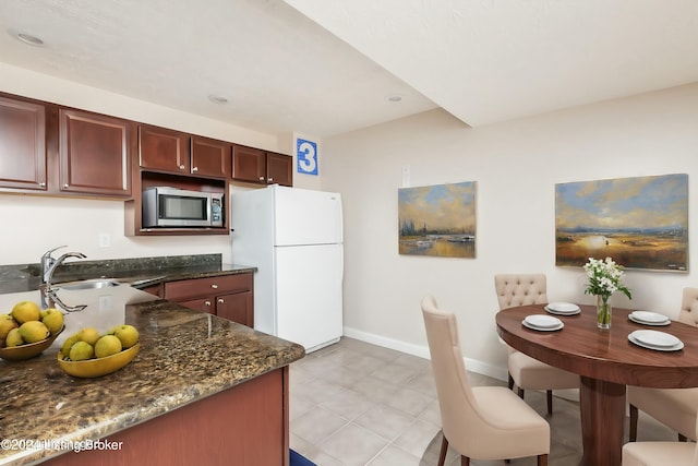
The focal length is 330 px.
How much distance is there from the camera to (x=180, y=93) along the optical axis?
2.93 metres

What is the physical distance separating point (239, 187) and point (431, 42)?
2.75 meters

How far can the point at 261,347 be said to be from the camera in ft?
3.43

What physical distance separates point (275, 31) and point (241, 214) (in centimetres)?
200

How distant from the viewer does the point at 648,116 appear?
92.2 inches

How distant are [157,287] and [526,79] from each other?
120 inches

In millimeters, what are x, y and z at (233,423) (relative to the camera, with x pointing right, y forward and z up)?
(-305, 885, -505)

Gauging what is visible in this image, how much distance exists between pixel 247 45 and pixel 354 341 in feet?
10.3

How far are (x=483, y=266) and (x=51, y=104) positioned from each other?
145 inches

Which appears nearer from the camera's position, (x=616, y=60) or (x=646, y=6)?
(x=646, y=6)

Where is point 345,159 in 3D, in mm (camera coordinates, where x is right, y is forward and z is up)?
(-46, 4070, 890)

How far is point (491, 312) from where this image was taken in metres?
3.02

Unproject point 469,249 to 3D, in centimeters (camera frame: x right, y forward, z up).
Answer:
(112, 312, -15)

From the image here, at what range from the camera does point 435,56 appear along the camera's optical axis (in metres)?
1.84

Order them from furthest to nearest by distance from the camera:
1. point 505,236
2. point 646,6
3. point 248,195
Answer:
point 248,195 > point 505,236 > point 646,6

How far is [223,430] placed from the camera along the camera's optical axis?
2.84 ft

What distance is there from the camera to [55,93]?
2652 millimetres

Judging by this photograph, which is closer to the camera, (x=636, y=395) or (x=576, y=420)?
(x=636, y=395)

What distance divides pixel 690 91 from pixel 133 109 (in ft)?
14.2

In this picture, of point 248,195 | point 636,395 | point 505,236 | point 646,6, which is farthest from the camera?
point 248,195

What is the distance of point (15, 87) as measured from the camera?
2.48 meters

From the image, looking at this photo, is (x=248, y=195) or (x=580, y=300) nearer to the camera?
(x=580, y=300)

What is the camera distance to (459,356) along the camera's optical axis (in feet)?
4.84
